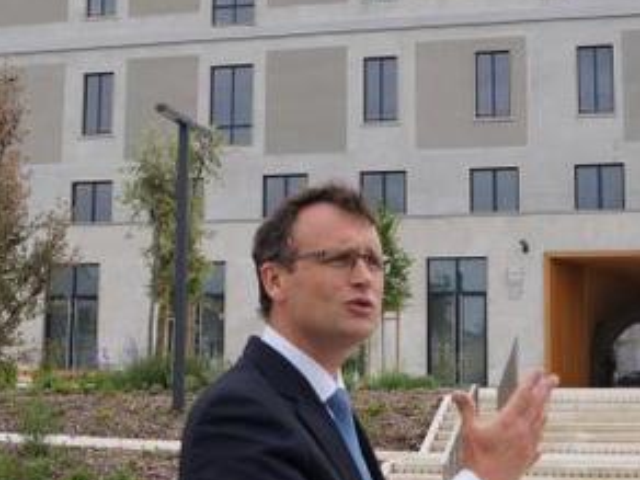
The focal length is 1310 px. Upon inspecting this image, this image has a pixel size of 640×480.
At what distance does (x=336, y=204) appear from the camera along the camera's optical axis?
2.43 m

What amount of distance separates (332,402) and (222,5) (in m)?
38.9

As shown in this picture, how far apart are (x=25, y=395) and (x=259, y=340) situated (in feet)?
62.3

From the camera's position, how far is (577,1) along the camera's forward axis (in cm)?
3631

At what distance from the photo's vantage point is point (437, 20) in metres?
36.9

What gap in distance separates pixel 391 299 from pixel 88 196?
13.6 m

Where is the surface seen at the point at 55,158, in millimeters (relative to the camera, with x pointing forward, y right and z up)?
(38934, -7872, 2419)

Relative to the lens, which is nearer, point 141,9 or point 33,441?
point 33,441

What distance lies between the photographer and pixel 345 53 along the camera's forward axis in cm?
3748

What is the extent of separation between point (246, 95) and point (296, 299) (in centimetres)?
3599

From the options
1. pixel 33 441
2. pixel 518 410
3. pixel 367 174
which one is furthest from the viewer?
pixel 367 174

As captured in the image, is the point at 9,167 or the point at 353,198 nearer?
the point at 353,198

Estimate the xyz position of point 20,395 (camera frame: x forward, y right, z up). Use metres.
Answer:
(20.75, -4.74, -2.46)

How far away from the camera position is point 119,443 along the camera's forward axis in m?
16.0

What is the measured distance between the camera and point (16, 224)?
965 centimetres

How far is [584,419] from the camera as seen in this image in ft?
61.0

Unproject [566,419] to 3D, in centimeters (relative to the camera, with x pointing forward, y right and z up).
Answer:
(1862, 349, -254)

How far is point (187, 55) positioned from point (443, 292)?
12.2m

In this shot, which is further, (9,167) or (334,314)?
(9,167)

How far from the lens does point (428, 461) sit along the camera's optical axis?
15.1 meters

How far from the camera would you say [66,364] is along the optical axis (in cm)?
3317

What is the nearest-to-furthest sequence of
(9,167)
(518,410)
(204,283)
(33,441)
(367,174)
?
(518,410)
(9,167)
(33,441)
(204,283)
(367,174)

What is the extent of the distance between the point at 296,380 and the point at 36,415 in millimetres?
14349
